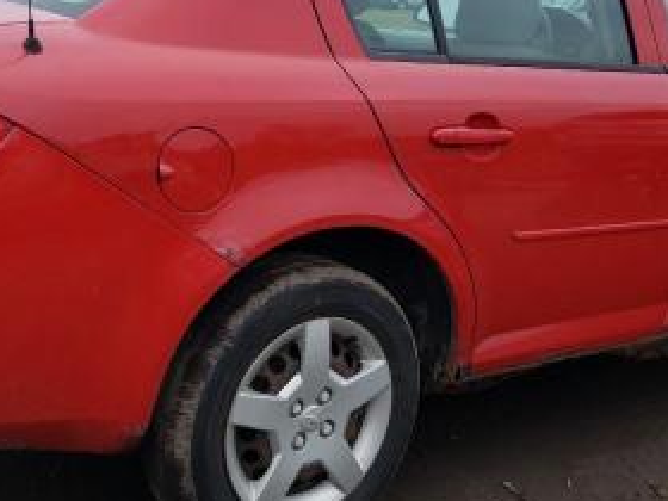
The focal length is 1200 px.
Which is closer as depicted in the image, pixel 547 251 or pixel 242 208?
pixel 242 208

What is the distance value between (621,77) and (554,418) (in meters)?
1.19

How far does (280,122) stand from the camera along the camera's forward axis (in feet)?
8.71

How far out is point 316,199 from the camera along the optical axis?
2.72m

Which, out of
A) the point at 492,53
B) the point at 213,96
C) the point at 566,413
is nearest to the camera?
the point at 213,96

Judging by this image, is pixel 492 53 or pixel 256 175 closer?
pixel 256 175

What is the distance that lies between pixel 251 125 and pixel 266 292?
379mm

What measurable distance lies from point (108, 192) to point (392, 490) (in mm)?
1373

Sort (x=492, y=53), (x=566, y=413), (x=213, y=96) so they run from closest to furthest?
(x=213, y=96) < (x=492, y=53) < (x=566, y=413)

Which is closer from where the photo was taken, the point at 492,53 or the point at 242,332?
the point at 242,332

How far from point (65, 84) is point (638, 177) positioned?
5.61ft

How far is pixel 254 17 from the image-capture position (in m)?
2.73

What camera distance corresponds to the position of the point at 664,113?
3.43 m

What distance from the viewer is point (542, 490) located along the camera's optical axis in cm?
343

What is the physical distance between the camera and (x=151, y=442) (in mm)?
2719

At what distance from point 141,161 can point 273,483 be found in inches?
34.0

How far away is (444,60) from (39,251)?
1176mm

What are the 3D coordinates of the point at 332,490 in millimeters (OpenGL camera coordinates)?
(-3, -591, -2994)

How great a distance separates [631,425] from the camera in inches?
155

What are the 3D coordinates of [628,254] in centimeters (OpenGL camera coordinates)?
(84, -1, -346)

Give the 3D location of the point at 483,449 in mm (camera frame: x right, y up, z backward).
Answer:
(453, -604, -3684)

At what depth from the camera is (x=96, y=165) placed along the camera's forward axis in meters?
2.42

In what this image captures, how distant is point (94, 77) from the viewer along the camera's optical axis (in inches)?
96.6
